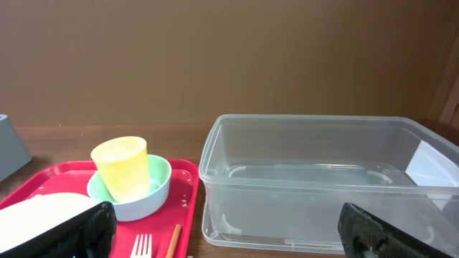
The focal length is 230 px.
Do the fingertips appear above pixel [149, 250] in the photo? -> Yes.
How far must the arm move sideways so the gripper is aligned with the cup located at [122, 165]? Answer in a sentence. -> The lateral offset of the cup located at [122, 165] from the gripper fingertips is 14.2 cm left.
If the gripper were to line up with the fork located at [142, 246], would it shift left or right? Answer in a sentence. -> The fork located at [142, 246] lies to the gripper's left.
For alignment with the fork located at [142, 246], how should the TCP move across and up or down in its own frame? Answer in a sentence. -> Aligning the claw with the fork located at [142, 246] in the gripper's own frame takes 10.7 cm left and 18.3 cm down.
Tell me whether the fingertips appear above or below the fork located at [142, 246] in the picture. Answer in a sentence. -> The fingertips appear above the fork located at [142, 246] in the picture.
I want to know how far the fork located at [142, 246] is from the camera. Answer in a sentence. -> The distance between the lens and the fork located at [142, 246] is 28.8 cm.
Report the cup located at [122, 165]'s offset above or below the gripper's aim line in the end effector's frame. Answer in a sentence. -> The gripper's vertical error to the cup located at [122, 165], expressed in its own frame, is 10.5 cm down.
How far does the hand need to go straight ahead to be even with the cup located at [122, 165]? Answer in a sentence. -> Counting only the direction the gripper points, the cup located at [122, 165] is ahead of the jaw tips by 19.2 cm.
